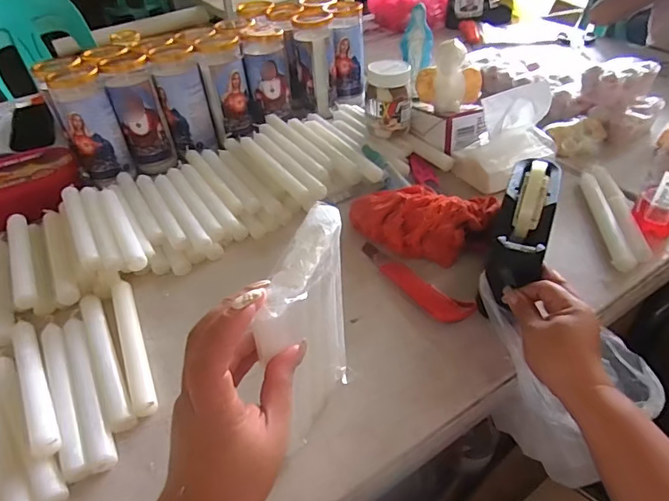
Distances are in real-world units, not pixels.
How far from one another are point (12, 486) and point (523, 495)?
0.80 metres

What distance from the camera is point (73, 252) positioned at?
596 mm

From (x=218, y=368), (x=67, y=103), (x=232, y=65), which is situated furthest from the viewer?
(x=232, y=65)

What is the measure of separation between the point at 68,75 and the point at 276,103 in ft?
1.08

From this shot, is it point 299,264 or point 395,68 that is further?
point 395,68

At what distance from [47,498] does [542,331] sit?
444 millimetres

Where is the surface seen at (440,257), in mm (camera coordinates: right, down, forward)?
(130, 9, 572)

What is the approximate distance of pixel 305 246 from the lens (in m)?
0.31

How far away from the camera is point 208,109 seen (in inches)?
32.53

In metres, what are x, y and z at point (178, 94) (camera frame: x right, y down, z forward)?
(-0.258, -0.258, 0.771)

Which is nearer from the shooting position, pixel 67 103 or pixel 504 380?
pixel 504 380

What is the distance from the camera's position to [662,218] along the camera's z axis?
0.58 m

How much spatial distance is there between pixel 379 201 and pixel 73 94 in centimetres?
49.5

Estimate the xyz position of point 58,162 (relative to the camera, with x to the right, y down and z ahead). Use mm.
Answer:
(-462, -147, 780)

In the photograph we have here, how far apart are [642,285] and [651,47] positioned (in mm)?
1046

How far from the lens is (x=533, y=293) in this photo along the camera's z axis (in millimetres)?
445

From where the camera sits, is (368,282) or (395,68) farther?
(395,68)

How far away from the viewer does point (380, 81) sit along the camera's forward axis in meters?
0.72

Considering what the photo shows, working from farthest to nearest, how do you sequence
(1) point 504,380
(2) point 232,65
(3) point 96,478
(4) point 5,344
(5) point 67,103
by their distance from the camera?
1. (2) point 232,65
2. (5) point 67,103
3. (4) point 5,344
4. (1) point 504,380
5. (3) point 96,478

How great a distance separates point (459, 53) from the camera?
734mm

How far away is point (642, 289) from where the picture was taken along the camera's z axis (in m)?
0.55

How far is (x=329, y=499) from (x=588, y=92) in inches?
29.62

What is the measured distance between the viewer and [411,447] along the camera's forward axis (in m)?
0.43
